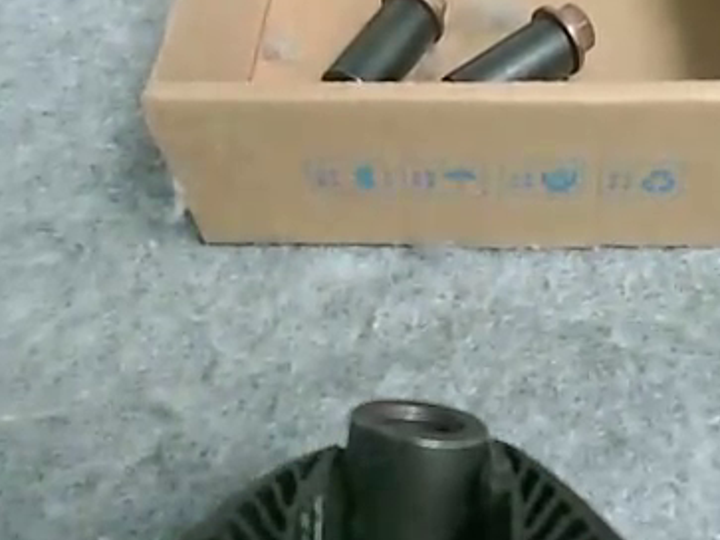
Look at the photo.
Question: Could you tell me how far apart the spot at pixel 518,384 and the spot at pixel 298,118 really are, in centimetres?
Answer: 7.5 cm.

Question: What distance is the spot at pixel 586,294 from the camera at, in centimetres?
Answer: 20.9 cm.

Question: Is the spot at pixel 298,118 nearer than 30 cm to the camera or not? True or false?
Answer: True.

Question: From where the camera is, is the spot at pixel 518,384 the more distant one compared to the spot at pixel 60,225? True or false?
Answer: False.

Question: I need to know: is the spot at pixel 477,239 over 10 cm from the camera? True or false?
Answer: True.

